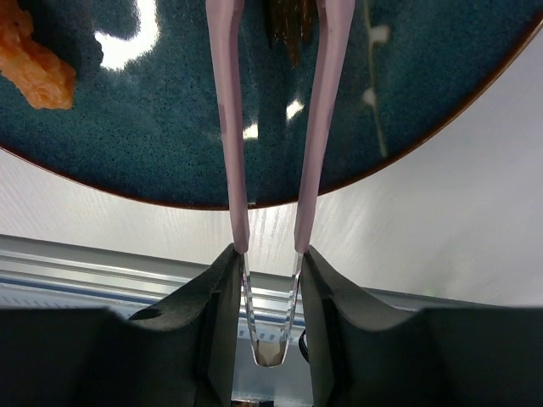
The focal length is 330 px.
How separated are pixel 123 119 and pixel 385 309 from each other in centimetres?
12.3

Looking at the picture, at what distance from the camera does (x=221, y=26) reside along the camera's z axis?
9.0 centimetres

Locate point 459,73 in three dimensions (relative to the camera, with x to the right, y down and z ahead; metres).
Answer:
(0.055, -0.040, 0.098)

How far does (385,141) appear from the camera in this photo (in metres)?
0.120

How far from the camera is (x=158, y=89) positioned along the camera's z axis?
129 millimetres

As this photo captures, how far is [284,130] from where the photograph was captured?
132 mm

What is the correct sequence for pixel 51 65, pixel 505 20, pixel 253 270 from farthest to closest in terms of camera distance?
pixel 253 270
pixel 51 65
pixel 505 20

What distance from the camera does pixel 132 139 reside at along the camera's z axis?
141 millimetres

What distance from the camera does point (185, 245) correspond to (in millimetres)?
238

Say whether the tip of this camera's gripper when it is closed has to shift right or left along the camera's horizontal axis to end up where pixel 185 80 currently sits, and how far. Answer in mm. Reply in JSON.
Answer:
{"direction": "left", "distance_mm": 32}

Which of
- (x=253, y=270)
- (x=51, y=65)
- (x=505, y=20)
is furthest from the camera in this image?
(x=253, y=270)

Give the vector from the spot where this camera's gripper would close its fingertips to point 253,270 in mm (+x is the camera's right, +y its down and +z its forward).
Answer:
(-15, 29, 109)

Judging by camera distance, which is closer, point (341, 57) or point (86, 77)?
point (341, 57)

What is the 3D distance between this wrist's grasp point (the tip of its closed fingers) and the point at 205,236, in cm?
9.0

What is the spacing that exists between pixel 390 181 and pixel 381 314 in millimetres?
113

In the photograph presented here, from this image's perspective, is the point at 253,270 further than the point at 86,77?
Yes

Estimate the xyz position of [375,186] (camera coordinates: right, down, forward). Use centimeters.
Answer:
(5.3, -1.1, 17.5)

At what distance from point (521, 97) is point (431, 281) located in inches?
6.09

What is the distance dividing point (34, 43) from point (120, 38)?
2.6 cm

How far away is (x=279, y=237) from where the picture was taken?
0.722 ft

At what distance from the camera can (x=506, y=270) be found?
0.228m

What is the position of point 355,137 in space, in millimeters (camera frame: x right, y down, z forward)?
(30, -26, 124)

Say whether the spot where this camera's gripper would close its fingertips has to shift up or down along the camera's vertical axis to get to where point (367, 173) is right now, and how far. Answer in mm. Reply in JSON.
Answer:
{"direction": "up", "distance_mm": 32}

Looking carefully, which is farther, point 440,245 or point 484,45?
point 440,245

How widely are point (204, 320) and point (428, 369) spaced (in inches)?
1.85

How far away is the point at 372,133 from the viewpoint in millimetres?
121

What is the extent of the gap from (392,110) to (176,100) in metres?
0.082
